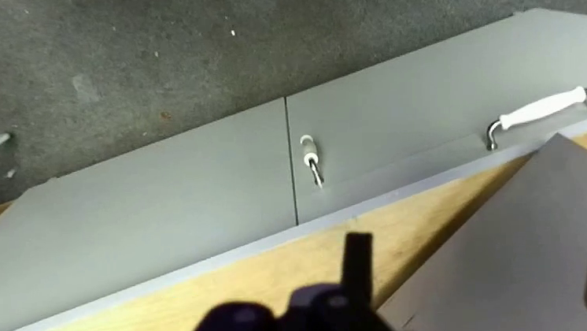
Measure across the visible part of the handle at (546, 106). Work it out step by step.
Physical size ~ 10.8 cm
Opposite edges: (499, 123), (586, 92)
Apparent size = sqrt((586 - 499)**2 + (123 - 92)**2) = 92 px
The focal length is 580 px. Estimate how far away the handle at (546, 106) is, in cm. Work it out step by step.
Depth = focal length * physical size / apparent size = 580 * 10.8 / 92 = 68.1 cm
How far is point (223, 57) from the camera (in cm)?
152.5
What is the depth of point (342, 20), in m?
1.54
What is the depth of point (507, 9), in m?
1.60
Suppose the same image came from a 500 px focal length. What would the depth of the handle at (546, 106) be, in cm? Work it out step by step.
Depth = focal length * physical size / apparent size = 500 * 10.8 / 92 = 58.7 cm
